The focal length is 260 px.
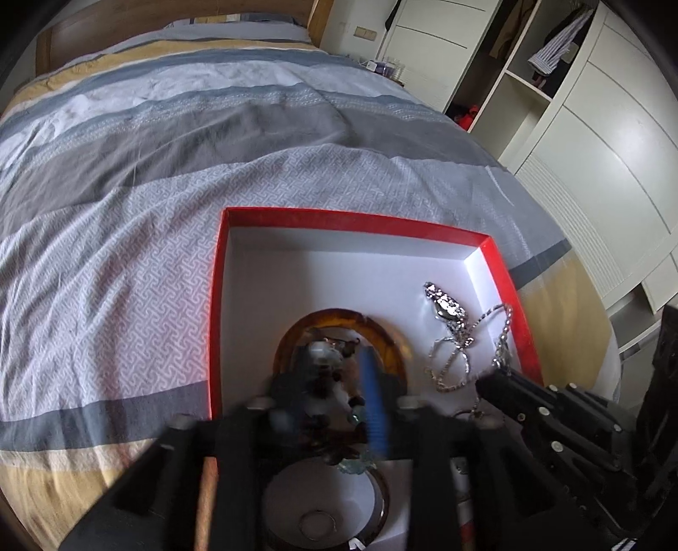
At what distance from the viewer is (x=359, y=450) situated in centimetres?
10.6

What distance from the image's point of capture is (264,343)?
0.138 metres

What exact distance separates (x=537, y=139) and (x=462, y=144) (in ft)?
2.639

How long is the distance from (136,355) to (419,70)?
179.6 cm

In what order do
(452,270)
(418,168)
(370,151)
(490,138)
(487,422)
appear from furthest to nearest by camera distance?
1. (490,138)
2. (418,168)
3. (370,151)
4. (452,270)
5. (487,422)

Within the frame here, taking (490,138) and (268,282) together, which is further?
(490,138)

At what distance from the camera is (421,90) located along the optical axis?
1180 mm

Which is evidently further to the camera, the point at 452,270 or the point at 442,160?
the point at 442,160

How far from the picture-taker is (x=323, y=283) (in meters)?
0.167

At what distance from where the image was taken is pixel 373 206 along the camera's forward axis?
0.700ft

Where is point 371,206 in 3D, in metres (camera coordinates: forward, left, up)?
(0.213, -0.030, 0.067)

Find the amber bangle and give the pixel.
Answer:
(381,334)

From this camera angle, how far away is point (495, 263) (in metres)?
0.186

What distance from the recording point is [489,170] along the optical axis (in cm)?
37.1

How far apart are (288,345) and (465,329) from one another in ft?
0.441

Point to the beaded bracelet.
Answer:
[326, 369]

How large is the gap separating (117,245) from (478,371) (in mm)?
283

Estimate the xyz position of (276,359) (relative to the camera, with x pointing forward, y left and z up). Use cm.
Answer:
(12.7, 3.0, -3.7)

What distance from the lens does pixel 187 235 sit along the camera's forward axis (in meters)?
0.158
